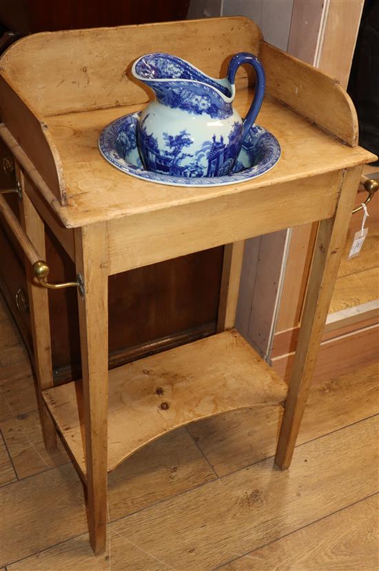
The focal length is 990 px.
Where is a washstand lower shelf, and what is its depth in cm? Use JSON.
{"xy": [169, 393], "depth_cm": 261.7}
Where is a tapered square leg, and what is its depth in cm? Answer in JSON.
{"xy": [94, 373], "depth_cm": 212.6}
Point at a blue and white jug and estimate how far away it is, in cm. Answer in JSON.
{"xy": [192, 116], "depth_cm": 200.4}
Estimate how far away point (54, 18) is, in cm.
249.4
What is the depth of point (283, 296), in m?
2.77
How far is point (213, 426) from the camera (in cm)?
288.3
